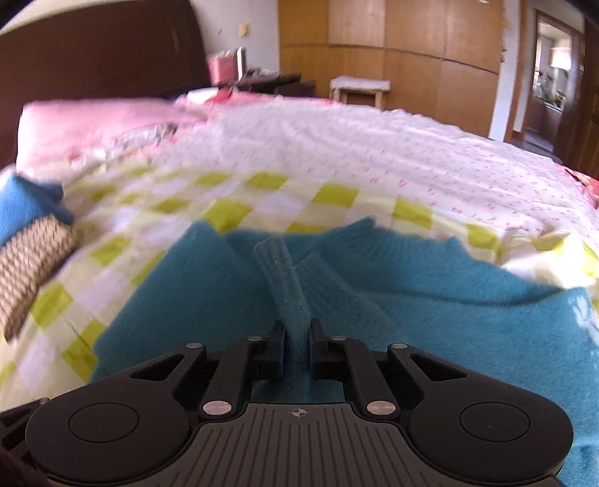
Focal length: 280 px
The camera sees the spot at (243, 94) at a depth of 43.9in.
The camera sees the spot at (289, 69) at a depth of 72.7in.
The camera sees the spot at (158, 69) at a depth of 34.4in.
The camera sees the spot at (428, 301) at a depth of 8.4in.
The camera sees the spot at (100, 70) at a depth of 25.7in.
